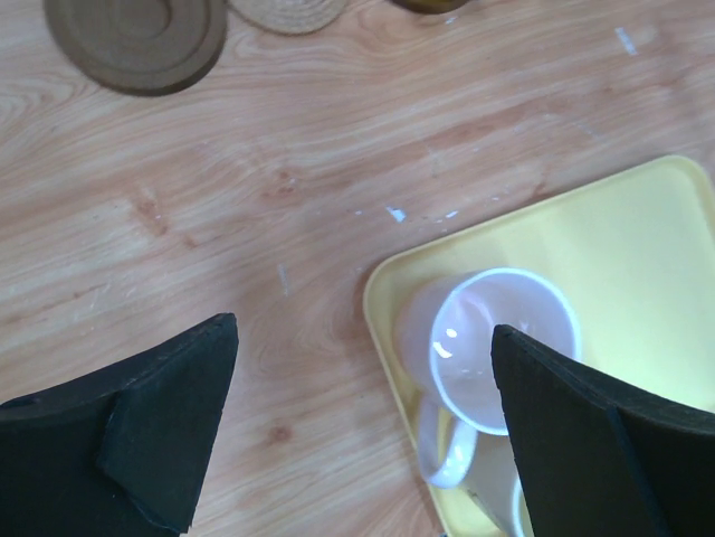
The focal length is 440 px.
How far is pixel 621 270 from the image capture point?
0.348 m

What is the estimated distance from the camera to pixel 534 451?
0.108 meters

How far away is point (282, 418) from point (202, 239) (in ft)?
0.432

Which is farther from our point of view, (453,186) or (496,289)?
(453,186)

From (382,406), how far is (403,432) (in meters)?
0.024

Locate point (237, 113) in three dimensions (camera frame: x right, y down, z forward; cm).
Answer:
(-8.8, -11.0, 30.1)

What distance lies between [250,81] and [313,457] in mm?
263

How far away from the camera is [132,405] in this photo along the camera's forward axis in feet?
0.272

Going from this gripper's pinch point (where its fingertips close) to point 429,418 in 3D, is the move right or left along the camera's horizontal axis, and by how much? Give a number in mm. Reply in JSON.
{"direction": "right", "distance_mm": 41}

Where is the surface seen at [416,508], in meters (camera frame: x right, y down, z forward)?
(0.037, 0.168, 0.308)

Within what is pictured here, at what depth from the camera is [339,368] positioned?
0.304 m

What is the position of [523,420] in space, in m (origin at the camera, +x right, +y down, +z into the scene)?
(0.042, 0.039, 0.115)

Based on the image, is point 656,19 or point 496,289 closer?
point 496,289

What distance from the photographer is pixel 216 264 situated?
293 millimetres

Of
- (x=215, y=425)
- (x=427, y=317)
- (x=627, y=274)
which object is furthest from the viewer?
(x=627, y=274)

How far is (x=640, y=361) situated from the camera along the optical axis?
1.138ft

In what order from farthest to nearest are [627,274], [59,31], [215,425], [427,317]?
[627,274], [59,31], [427,317], [215,425]

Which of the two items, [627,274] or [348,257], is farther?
[627,274]

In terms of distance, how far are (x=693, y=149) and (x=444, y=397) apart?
33.0 cm

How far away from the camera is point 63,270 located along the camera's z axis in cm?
27.5

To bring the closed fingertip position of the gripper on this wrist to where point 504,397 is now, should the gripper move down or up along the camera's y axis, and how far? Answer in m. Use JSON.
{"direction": "down", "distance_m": 0.019}

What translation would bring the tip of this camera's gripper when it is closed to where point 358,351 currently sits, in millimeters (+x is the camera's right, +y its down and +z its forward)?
(-4, 37, 158)

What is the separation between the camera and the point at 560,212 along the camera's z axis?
34.1 centimetres

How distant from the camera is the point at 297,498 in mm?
293

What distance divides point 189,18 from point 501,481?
1.136 feet

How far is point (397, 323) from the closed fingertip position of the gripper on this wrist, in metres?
0.156

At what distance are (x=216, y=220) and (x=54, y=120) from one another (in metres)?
0.120
